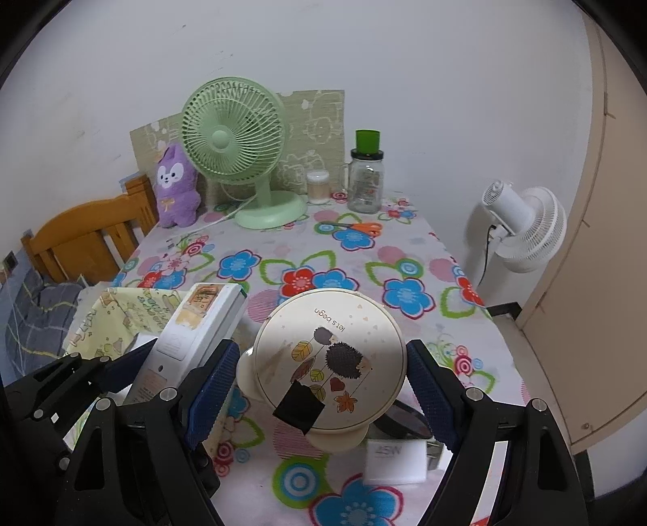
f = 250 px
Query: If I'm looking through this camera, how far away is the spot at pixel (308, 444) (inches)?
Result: ~8.2 inches
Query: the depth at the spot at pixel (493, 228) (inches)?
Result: ~23.4 inches
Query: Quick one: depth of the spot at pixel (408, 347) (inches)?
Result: ~4.3 inches
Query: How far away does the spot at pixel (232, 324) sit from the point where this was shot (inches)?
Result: ~5.8 inches
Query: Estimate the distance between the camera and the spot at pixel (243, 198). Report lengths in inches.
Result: ~25.5 inches
